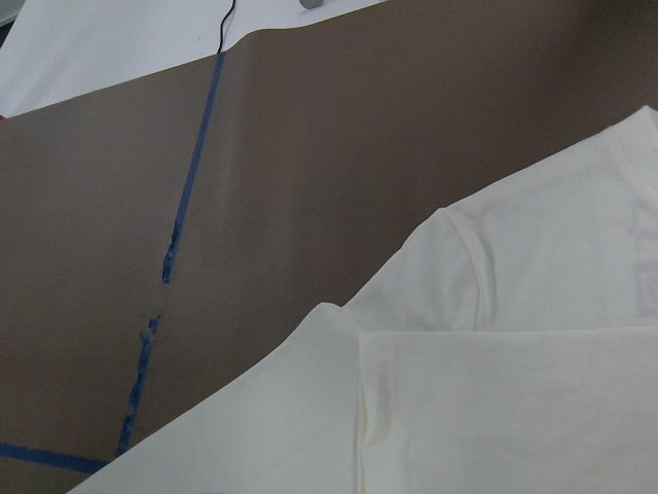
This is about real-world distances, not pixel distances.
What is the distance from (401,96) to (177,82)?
0.267m

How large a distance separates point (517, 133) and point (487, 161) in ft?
0.087

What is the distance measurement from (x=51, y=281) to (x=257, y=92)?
0.270 metres

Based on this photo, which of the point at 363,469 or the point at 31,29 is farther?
the point at 31,29

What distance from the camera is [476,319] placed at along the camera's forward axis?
0.275 meters

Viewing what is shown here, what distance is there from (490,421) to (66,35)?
1058mm

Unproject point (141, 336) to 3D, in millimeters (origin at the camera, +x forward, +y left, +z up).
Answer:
(383, 152, -73)

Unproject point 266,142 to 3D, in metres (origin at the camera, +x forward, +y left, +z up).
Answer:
(0.412, 0.055, 0.089)

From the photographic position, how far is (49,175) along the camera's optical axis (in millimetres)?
544

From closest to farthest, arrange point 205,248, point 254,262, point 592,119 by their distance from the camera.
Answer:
1. point 592,119
2. point 254,262
3. point 205,248

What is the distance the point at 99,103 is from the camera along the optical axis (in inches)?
22.16

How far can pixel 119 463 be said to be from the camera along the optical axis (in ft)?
1.120

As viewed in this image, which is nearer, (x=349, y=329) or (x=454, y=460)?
(x=454, y=460)

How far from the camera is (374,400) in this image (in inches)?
11.08

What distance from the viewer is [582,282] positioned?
259 mm

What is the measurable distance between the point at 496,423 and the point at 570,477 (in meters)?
0.040

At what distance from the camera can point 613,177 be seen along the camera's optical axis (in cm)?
27.5

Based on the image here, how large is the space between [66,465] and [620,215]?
419 millimetres

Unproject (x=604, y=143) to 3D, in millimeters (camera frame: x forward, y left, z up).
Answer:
(285, -165, 61)

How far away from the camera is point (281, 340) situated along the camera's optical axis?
0.326 metres

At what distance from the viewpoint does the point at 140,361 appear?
1.221 ft

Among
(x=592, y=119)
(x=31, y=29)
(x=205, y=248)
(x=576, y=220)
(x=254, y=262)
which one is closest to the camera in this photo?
(x=576, y=220)

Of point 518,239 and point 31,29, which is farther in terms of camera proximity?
point 31,29
